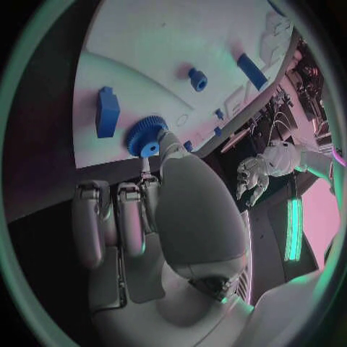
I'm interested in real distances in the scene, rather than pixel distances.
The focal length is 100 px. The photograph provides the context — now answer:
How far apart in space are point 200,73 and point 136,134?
0.082m

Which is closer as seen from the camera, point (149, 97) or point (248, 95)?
point (149, 97)

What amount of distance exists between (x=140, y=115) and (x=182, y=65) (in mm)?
61

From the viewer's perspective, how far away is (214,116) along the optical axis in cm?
20.4

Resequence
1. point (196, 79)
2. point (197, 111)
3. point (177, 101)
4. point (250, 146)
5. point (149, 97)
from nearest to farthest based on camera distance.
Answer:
point (196, 79) < point (149, 97) < point (177, 101) < point (197, 111) < point (250, 146)

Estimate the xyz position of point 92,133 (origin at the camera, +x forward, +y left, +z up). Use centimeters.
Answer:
(7.7, 8.1, 3.3)

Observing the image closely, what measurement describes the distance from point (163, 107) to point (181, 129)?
0.257 feet

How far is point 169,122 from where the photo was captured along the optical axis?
142 millimetres

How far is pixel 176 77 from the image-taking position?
0.068 meters

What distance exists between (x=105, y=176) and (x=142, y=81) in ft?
0.529

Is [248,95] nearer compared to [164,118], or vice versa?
[164,118]

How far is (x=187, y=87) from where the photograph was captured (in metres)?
0.084

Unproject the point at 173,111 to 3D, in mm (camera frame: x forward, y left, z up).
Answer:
(124, -3, 68)

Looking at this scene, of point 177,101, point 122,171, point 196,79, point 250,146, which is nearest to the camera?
point 196,79

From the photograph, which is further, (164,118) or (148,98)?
(164,118)

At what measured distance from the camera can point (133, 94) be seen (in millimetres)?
73

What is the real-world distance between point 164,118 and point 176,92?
45mm

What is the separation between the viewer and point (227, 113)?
215 millimetres

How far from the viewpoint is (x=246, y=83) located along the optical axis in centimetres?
13.2

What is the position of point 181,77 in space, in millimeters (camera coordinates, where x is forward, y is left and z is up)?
(70, -9, 68)

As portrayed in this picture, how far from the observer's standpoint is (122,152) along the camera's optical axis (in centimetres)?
13.6

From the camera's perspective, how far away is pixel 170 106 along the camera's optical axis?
11.2cm

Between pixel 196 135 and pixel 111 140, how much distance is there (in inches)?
8.12
